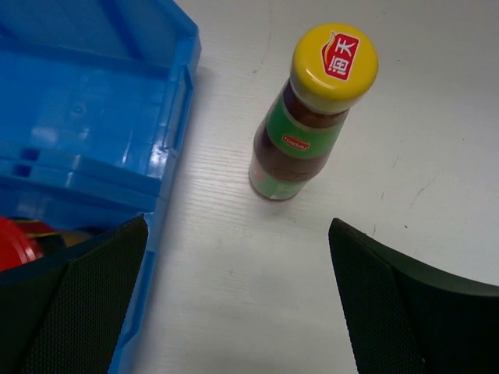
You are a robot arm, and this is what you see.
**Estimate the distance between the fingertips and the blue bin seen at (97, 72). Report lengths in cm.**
26.1 centimetres.

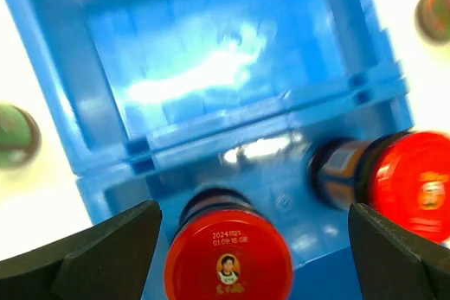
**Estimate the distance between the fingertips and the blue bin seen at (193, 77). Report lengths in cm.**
18.5 centimetres.

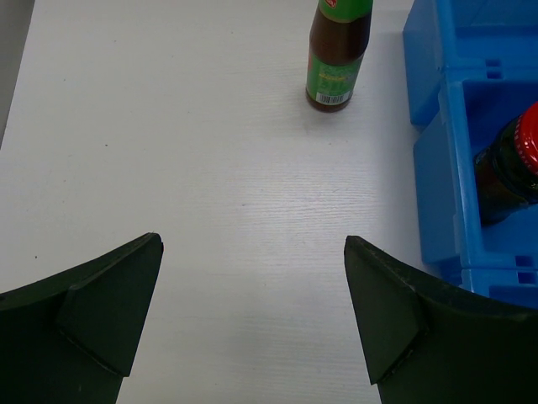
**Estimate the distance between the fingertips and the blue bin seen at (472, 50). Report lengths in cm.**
39.1 centimetres.

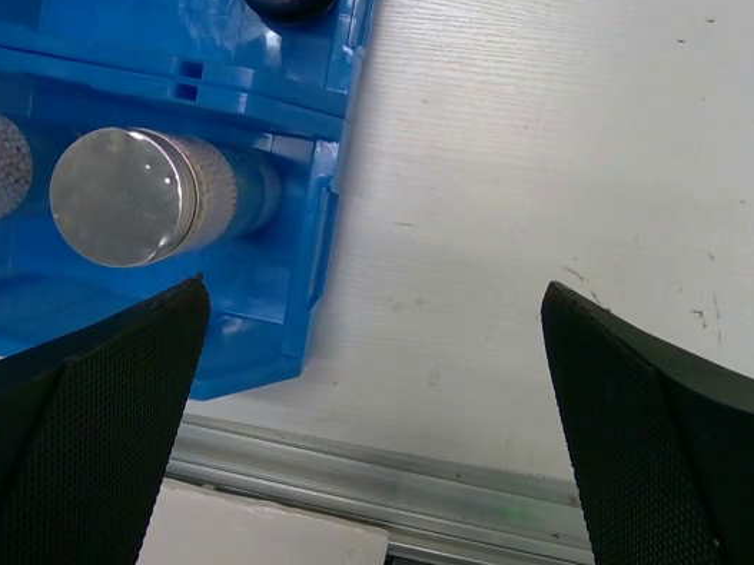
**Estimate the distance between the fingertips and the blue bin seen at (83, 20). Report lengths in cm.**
34.1 centimetres.

